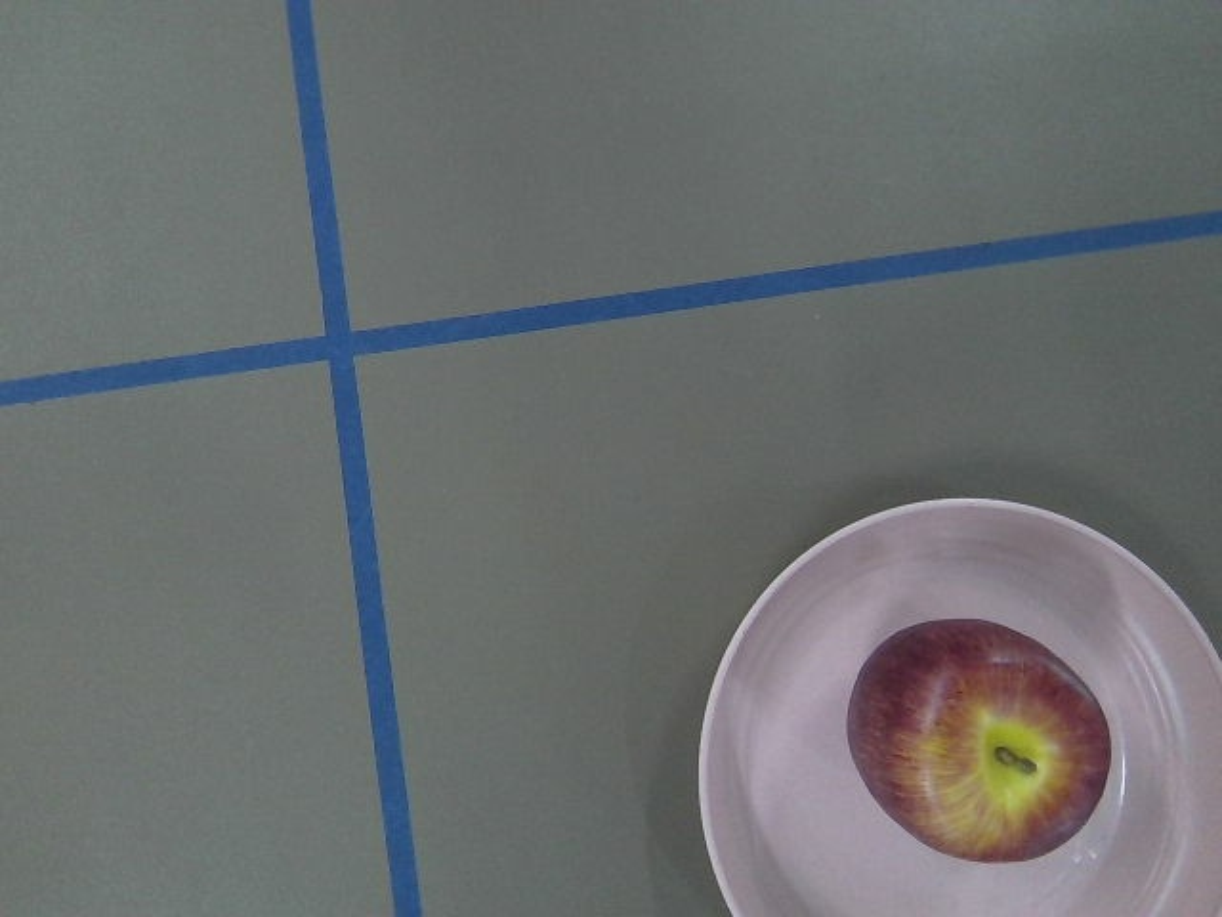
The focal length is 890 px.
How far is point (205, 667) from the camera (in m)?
0.353
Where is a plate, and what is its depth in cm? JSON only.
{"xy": [804, 845], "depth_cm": 34.2}
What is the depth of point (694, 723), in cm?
35.2
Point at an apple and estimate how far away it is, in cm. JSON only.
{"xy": [978, 734], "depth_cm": 28.1}
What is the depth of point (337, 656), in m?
0.354
